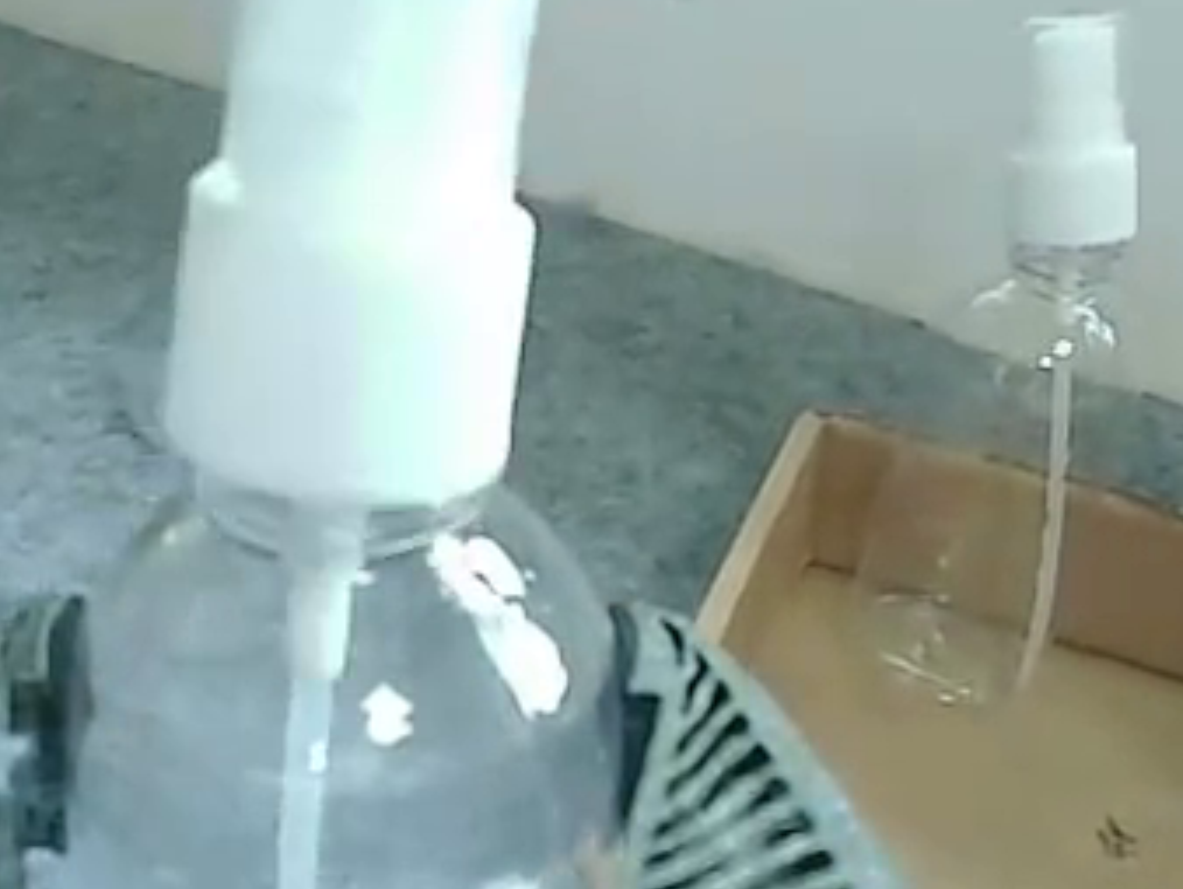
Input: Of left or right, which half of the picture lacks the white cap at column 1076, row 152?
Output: Left
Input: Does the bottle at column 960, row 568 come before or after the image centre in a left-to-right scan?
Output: After
